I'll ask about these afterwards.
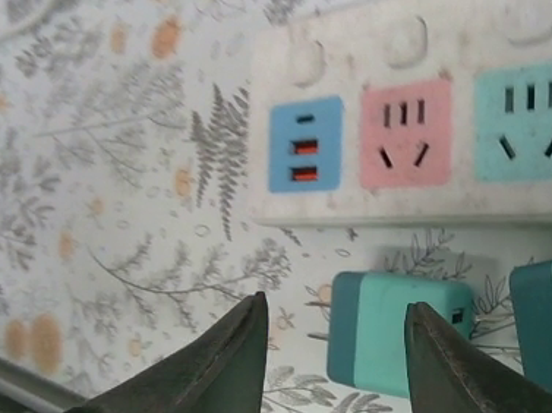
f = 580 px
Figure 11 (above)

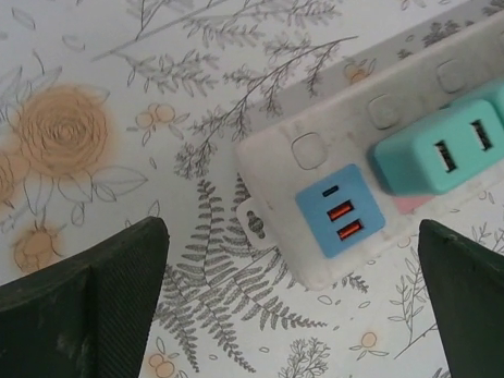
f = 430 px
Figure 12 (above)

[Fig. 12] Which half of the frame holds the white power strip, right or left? right
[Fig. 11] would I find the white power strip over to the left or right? right
